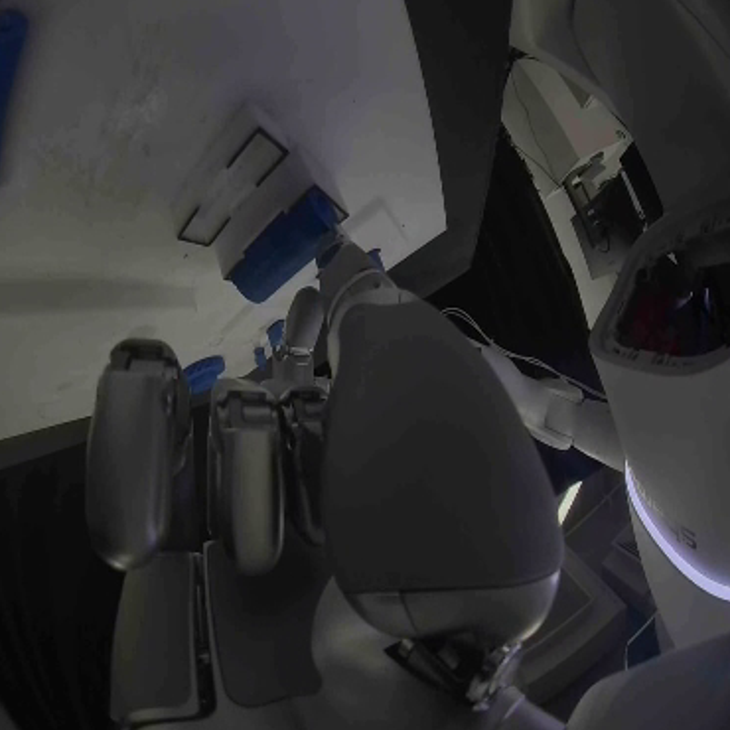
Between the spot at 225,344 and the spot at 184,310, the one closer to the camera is the spot at 184,310.
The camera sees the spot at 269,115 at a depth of 3 inches.
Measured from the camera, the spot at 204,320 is 8 inches away.
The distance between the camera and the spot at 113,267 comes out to 4 inches.
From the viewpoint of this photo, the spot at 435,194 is 9 inches away.
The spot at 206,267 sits 6 inches from the camera.
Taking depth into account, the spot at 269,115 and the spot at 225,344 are 9 inches apart.
